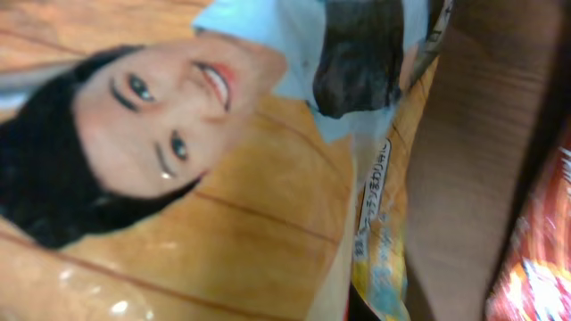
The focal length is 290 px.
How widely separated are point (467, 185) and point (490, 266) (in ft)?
0.13

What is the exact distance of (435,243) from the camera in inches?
4.78

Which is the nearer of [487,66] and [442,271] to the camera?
[487,66]

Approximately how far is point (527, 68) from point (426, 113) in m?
0.04

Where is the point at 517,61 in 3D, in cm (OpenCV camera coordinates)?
(8.3, -3.6, 10.3)

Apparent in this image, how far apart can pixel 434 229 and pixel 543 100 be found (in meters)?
0.06

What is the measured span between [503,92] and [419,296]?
0.298ft

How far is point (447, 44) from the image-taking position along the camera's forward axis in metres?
0.10

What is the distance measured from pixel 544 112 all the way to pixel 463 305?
3.40 inches

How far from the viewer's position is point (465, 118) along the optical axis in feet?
0.36

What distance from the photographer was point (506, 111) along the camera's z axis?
0.352 ft

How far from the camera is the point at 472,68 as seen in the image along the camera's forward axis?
10.5 cm

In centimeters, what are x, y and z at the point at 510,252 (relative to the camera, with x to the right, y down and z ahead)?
(9.2, 3.8, 11.8)

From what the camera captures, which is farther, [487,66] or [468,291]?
[468,291]

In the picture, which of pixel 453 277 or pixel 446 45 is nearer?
pixel 446 45

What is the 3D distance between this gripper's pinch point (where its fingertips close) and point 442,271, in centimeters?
7.5

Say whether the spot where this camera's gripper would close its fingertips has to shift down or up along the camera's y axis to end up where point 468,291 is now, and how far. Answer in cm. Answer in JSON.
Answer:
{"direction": "down", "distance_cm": 2.3}

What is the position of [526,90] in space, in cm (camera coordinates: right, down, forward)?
(8.8, -2.6, 10.5)

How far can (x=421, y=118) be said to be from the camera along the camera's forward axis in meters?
0.11

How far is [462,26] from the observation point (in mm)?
102

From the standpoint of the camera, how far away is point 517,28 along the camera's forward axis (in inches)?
3.96

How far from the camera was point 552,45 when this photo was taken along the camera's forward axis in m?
0.10

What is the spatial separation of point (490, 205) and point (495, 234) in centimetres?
1.3

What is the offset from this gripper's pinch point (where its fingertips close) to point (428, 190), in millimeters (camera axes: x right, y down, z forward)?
(58, -22, 21)
